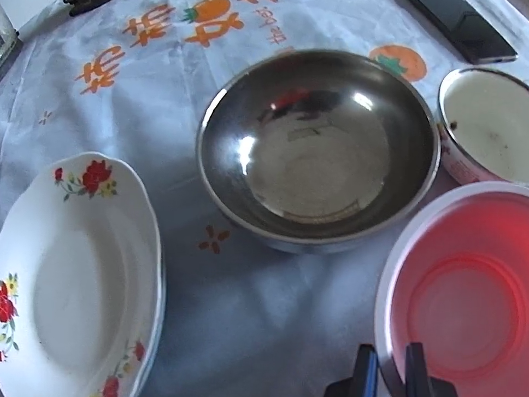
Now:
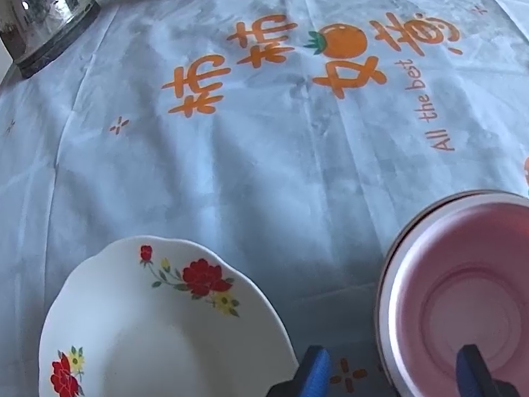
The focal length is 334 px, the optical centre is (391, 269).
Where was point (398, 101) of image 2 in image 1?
[253, 36]
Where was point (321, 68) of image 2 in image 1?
[192, 31]
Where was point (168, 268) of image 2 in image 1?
[73, 179]
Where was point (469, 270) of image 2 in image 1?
[298, 119]
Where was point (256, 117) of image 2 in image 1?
[143, 76]
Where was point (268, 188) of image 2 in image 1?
[151, 119]
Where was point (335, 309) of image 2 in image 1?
[201, 188]
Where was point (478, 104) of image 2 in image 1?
[324, 22]
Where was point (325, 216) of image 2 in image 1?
[192, 125]
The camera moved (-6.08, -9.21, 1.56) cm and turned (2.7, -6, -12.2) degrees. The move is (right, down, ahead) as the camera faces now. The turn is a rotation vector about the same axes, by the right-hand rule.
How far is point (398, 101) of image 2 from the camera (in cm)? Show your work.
Match in image 1: (253, 36)
Lens distortion: too large to triangulate
Depth ≈ 23.9 cm
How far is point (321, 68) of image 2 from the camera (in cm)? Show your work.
Match in image 1: (192, 31)
Lens distortion: too large to triangulate
Depth ≈ 23.6 cm
